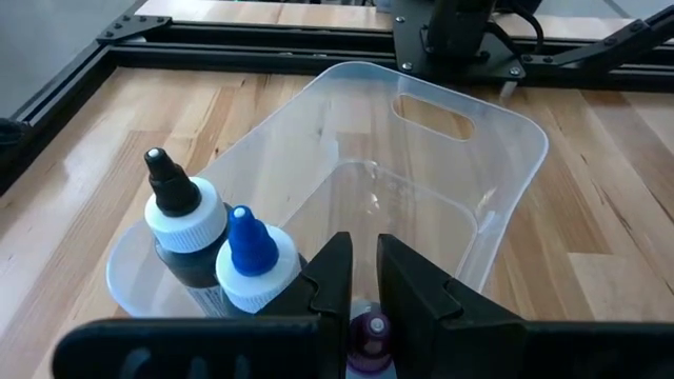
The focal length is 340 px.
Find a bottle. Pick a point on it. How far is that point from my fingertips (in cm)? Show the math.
Where the fingertips would meet: at (370, 252), depth ≈ 11.0 cm
Bottle: at (258, 268), depth ≈ 9.3 cm
Forward = object depth - fingertip depth = 9.3 - 11.0 = -1.7 cm
Right of the fingertips ≈ -3.2 cm
Down from the fingertips ≈ 0.2 cm
Distance = √(forward² + right² + down²) = √((-1.7)² + (-3.2)² + 0.2²) = 3.6 cm
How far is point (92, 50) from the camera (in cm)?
34.3
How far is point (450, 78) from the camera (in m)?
0.327
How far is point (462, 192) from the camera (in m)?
0.246
